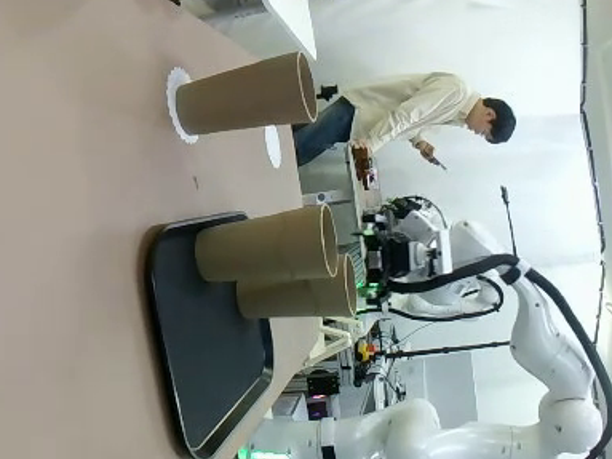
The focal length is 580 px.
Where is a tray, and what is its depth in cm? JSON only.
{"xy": [208, 339], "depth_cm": 69.1}
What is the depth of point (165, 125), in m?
0.630
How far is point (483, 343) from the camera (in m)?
3.095
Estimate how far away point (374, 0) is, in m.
2.863
